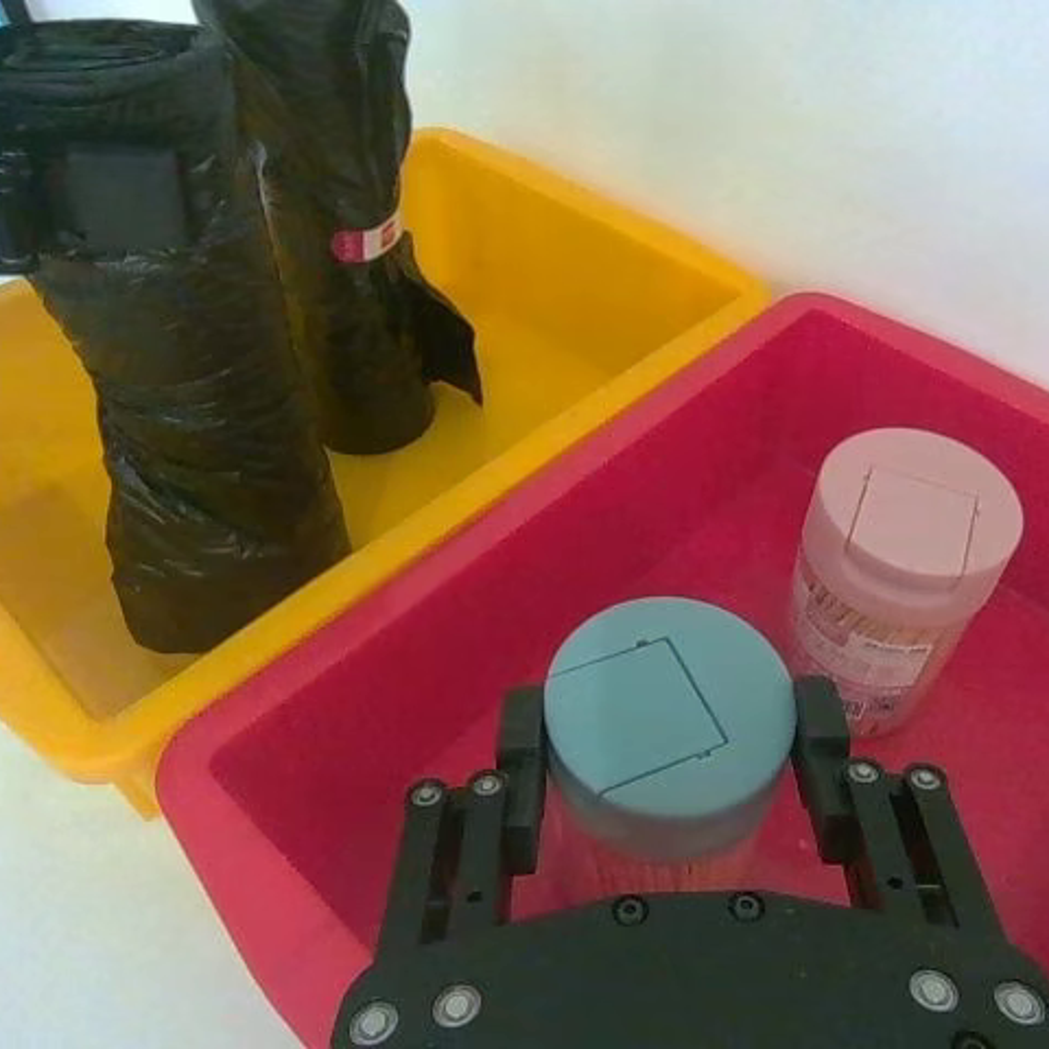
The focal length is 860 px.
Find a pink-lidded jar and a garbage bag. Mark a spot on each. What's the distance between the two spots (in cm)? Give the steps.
Pink-lidded jar: pixel (905, 569), depth ≈ 19.3 cm
Garbage bag: pixel (197, 418), depth ≈ 21.2 cm
Difference in the image plane ≈ 17.3 cm
Depth difference = 21.2 - 19.3 = 1.9 cm
Distance = √(difference in the image plane² + depth difference²) = √(17.3² + 1.9²) = 17.4 cm
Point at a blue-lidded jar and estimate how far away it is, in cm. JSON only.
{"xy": [665, 724], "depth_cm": 15.9}
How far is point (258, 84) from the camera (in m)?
0.217
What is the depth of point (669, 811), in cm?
15.0
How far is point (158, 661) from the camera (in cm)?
25.5
